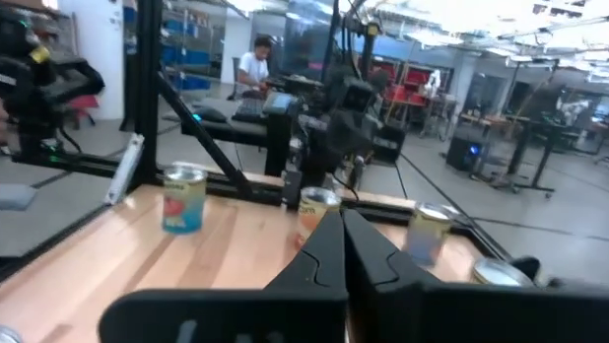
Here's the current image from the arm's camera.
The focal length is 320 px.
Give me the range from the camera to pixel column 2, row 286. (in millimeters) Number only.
372

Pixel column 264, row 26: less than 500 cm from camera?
Yep

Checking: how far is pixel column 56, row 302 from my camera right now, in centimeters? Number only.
36.4

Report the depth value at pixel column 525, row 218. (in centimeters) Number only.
334.4

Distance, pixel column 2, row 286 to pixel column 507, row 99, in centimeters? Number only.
553.6

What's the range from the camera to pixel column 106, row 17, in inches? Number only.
140.5

